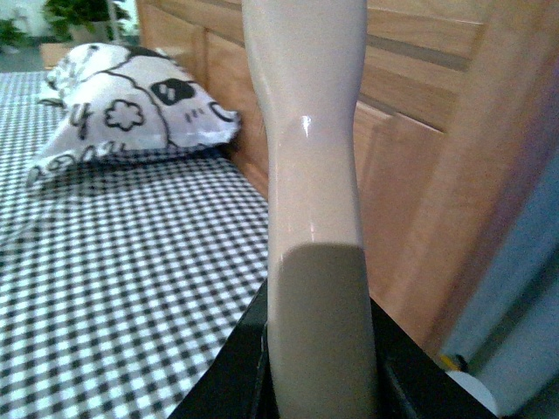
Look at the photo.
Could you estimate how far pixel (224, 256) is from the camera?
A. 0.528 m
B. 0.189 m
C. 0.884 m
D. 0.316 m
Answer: A
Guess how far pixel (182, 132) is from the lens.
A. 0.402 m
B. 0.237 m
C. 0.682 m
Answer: C
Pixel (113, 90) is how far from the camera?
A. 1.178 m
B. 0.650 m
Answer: B
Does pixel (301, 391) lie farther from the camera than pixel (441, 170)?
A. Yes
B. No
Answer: B
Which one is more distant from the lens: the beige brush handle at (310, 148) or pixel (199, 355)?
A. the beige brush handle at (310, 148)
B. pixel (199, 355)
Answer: B
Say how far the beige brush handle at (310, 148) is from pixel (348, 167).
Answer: 0.010 m
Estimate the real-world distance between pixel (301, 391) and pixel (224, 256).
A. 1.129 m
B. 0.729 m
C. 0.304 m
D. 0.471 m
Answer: D
